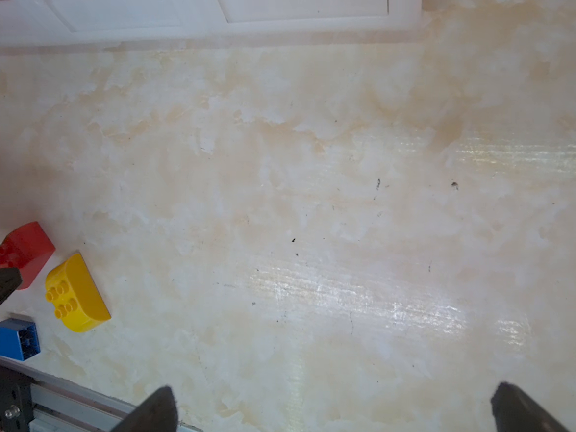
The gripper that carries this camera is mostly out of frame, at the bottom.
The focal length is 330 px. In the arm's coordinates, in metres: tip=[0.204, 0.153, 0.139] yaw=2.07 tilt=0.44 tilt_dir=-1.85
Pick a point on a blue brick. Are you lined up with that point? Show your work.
Blue brick: at (14, 333)
Where the gripper would land: (393, 266)
Gap right in the picture ≈ -0.366 m
Gap up in the picture ≈ -0.092 m
Picture right, in the arm's axes = (cos(yaw), sin(yaw)) = (cos(2.07), sin(2.07)) = (-0.479, 0.878)
Picture up, in the arm's axes = (-sin(yaw), cos(yaw)) = (-0.878, -0.479)
Move = gap right × picture right + gap up × picture up = -0.366 × (-0.479, 0.878) + (-0.092) × (-0.878, -0.479) = (0.256, -0.277) m
Goal = tip + move = (0.204, 0.153) + (0.256, -0.277) = (0.460, -0.124) m
Distance to move = √(0.256² + (-0.277)²) = 0.377 m
Lined up (within 0.02 m)? 0.377 ≥ 0.02, so no
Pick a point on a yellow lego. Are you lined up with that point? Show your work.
Yellow lego: at (73, 296)
Where the gripper would land: (393, 266)
Gap right in the picture ≈ -0.274 m
Gap up in the picture ≈ -0.044 m
Picture right, in the arm's axes = (cos(yaw), sin(yaw)) = (cos(2.07), sin(2.07)) = (-0.479, 0.878)
Picture up, in the arm's axes = (-sin(yaw), cos(yaw)) = (-0.878, -0.479)
Move = gap right × picture right + gap up × picture up = -0.274 × (-0.479, 0.878) + (-0.044) × (-0.878, -0.479) = (0.170, -0.219) m
Goal = tip + move = (0.204, 0.153) + (0.170, -0.219) = (0.374, -0.066) m
Distance to move = √(0.170² + (-0.219)²) = 0.277 m
Lined up (within 0.02 m)? 0.277 ≥ 0.02, so no
